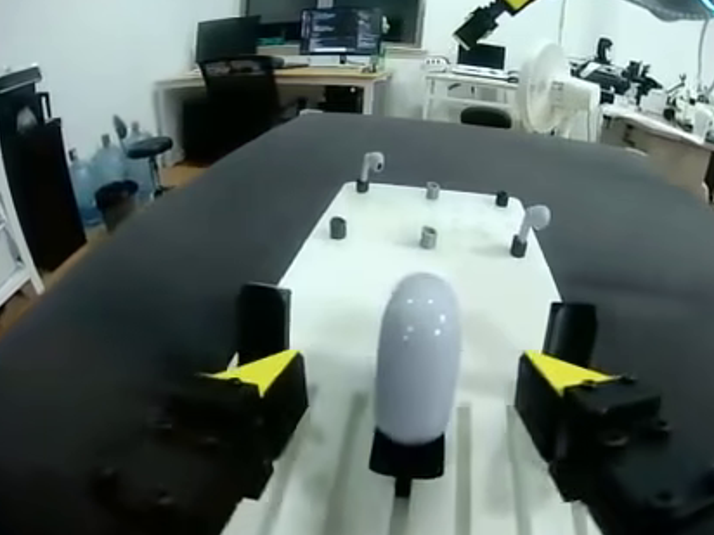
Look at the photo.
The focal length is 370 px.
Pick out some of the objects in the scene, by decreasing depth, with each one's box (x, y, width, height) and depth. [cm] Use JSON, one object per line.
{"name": "computer monitor", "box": [194, 16, 66, 48], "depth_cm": 221.3}
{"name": "computer monitor", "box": [458, 43, 48, 28], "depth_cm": 219.1}
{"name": "computer monitor", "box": [300, 7, 83, 48], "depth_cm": 215.5}
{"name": "black office chair", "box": [461, 107, 52, 23], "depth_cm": 190.6}
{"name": "black office chair", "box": [201, 55, 99, 106], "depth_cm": 168.9}
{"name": "white fan", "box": [516, 43, 85, 99], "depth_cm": 111.7}
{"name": "white oval object", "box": [374, 274, 87, 171], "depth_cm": 9.2}

